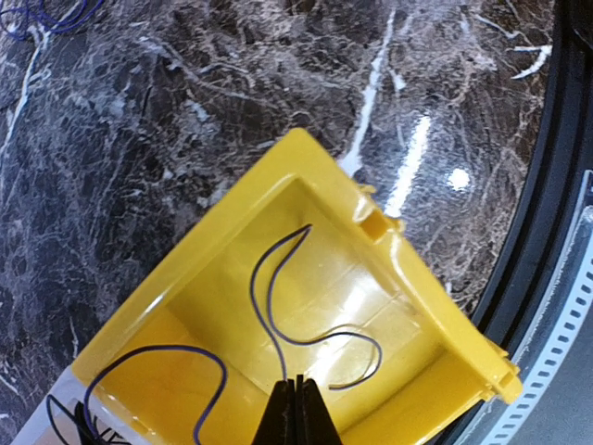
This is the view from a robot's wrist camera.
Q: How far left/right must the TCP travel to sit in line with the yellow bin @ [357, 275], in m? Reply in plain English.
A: With respect to the gripper tips, the lateral displacement of the yellow bin @ [357, 275] is 0.033 metres right.
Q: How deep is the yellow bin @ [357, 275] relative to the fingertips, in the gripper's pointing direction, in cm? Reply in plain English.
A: In the pointing direction, the distance still to close between the jaws and the yellow bin @ [357, 275] is 7.7 centimetres.
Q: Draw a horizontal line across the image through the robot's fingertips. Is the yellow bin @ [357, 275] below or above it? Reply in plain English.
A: In the image, the yellow bin @ [357, 275] is above the robot's fingertips.
